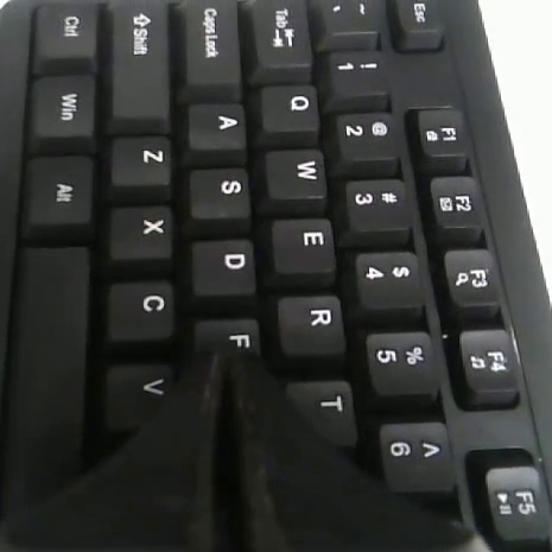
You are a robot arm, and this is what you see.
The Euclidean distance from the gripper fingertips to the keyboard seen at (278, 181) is 6 cm.
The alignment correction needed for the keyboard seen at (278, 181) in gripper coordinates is 1 cm to the right and 4 cm up.
